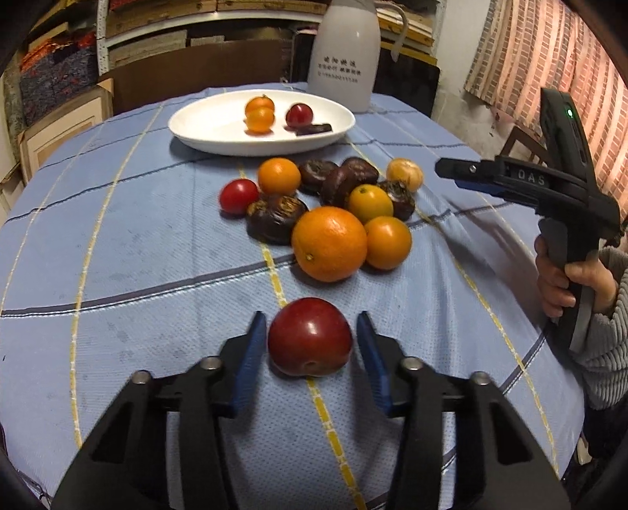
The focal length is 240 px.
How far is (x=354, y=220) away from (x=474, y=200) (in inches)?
9.49

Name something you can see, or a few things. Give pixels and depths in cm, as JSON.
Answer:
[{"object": "red fruit", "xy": [310, 336], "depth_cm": 10.1}, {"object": "smaller orange fruit", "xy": [387, 243], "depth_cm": 14.9}, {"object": "white plate", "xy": [204, 130], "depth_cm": 28.2}, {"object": "large orange", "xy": [329, 243], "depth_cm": 13.1}, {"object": "small red tomato", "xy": [238, 195], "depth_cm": 17.3}]

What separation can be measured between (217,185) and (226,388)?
0.195m

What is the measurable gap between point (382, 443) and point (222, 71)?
1.288 meters

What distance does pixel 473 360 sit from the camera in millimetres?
127

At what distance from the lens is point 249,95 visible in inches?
13.93

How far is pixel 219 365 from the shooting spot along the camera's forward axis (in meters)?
0.075

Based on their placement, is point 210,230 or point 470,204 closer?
point 210,230

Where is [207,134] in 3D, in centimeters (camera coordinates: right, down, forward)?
(-13.9, -16.8, 27.6)

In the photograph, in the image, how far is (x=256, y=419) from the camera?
10.0 centimetres

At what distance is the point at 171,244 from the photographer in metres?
0.163

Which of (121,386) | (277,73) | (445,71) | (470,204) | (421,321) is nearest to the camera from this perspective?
(121,386)

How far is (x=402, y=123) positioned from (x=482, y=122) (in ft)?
3.973

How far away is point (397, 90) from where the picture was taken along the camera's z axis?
45.14 inches

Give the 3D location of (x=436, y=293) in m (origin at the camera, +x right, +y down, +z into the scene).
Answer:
(0.094, 0.026, 0.162)

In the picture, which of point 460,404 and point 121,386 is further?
point 121,386

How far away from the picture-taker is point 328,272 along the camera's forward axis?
5.40 inches

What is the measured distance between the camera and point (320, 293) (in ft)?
0.506
